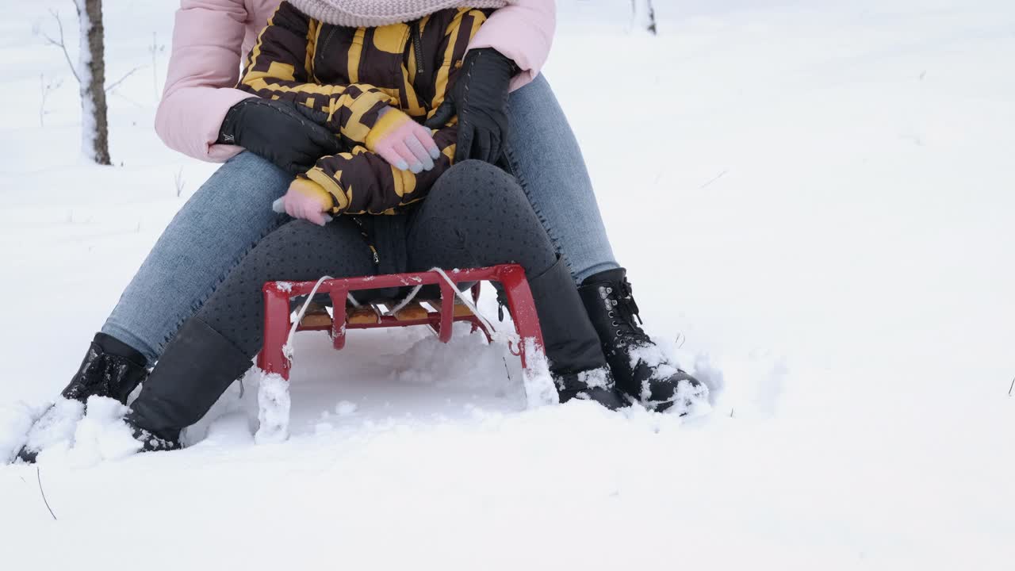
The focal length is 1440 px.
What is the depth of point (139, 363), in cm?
190.5
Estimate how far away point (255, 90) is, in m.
2.003
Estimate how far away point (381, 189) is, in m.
1.882
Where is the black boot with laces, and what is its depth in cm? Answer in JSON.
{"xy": [635, 346], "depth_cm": 198.8}
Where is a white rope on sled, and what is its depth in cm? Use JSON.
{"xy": [304, 312], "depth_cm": 181.4}
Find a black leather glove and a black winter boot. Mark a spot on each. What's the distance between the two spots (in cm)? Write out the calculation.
Black leather glove: pixel (278, 133), depth ≈ 192.6 cm
Black winter boot: pixel (572, 339), depth ≈ 188.7 cm
Difference across the image ≈ 47.8 cm
Depth difference = 192.6 - 188.7 = 3.9 cm
Distance = √(difference across the image² + depth difference²) = √(47.8² + 3.9²) = 48.0 cm
